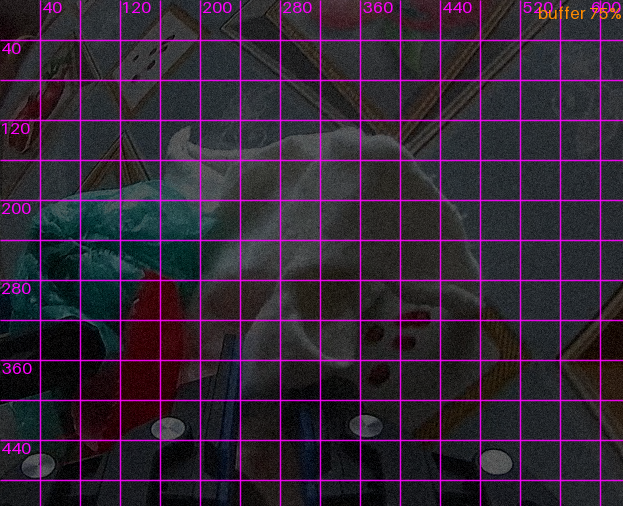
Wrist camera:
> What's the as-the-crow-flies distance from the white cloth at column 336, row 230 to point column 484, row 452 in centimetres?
About 5.5 cm.
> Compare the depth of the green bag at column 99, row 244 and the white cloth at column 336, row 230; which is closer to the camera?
The white cloth is closer to the camera.
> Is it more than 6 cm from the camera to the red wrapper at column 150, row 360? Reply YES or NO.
YES
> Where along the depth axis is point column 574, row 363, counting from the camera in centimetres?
It's 9.4 cm away.
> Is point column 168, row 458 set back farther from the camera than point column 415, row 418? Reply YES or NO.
NO
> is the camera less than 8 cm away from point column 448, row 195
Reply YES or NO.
NO
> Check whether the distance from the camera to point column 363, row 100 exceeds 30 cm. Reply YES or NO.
NO
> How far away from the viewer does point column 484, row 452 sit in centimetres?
The depth is 6.9 cm.
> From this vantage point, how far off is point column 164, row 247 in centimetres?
Roughly 12.7 cm from the viewpoint.
